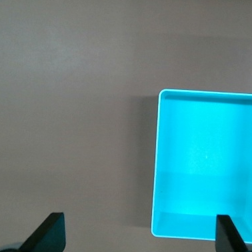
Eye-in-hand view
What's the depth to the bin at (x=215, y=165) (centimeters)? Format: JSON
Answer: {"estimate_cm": 61.4}
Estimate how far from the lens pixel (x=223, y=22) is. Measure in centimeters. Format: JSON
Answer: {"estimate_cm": 57.8}
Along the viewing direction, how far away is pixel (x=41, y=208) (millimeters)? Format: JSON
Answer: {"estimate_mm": 700}
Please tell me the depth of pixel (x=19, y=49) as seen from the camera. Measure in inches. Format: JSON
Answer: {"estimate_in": 26.2}
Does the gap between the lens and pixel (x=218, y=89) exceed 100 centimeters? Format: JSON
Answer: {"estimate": false}
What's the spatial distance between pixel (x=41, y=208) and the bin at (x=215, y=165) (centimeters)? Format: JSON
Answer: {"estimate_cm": 46.1}
